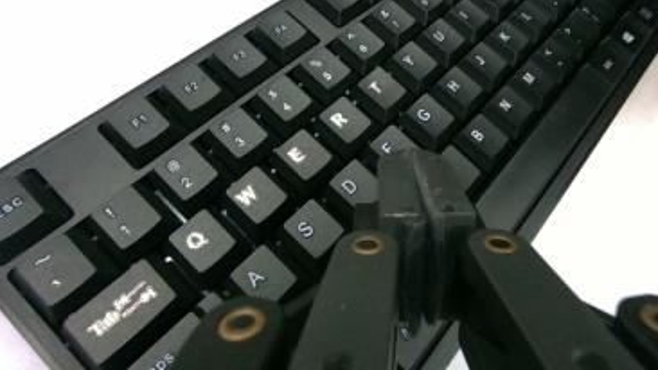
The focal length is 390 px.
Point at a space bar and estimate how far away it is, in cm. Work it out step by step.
Pixel: (513, 193)
Endpoints: (527, 138), (561, 164)
Size in the image = sqrt((561 - 527)^2 + (164 - 138)^2) = 43 px
Physical size: about 1.6 cm
Distance from the camera = focal length * physical size / size in the image = 390 * 1.6 / 43 = 14.5 cm
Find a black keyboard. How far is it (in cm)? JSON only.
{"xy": [466, 49], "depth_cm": 16.0}
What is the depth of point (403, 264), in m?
0.077
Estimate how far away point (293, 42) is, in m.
0.139
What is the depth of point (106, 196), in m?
0.109
